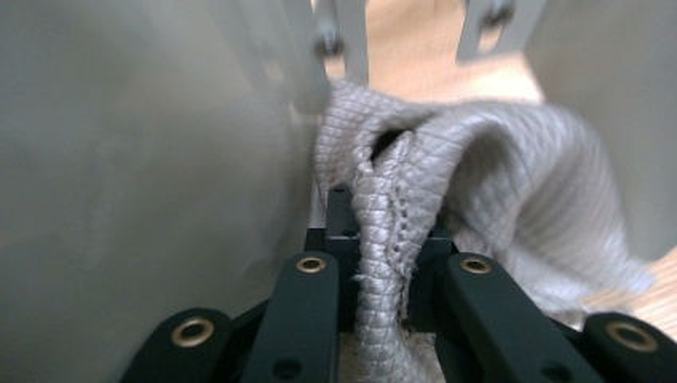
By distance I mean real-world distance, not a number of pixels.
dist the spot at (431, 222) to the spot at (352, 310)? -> 2.8cm.
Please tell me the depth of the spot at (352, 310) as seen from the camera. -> 8.3cm.
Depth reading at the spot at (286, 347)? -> 5.2cm.
